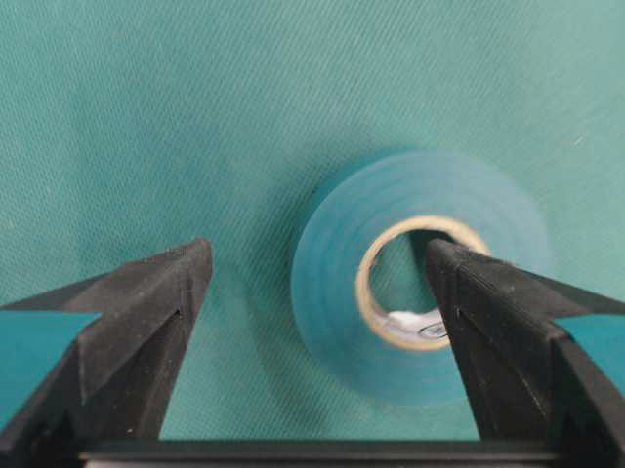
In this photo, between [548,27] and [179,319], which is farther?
[548,27]

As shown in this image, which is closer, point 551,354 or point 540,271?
point 551,354

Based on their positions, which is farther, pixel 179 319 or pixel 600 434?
pixel 179 319

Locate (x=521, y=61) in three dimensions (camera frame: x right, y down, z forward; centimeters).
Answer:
(6.3, -4.8, 17.7)

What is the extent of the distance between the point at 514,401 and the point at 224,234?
9.1 centimetres

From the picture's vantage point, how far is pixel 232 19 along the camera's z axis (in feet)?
0.553

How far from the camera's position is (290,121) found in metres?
0.174

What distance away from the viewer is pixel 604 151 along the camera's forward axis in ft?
0.596

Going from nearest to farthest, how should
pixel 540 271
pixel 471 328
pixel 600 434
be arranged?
pixel 600 434 < pixel 471 328 < pixel 540 271

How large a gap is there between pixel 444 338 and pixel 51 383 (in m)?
0.108

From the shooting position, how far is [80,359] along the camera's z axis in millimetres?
95

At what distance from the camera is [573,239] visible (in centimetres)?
18.6

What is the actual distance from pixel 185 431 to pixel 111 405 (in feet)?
0.207

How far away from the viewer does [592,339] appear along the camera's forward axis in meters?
0.093

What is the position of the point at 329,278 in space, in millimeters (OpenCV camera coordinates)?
(7, 13, 162)

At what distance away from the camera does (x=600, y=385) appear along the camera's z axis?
8.5 cm

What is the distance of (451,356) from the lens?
0.168 meters

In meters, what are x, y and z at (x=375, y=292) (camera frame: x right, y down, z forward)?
(0.021, 0.018, 0.180)

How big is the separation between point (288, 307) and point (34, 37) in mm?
101

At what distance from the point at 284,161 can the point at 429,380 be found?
0.073 metres

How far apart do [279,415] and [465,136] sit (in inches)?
3.92

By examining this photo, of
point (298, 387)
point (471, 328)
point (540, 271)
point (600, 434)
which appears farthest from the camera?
point (298, 387)

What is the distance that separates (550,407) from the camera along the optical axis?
0.098 meters
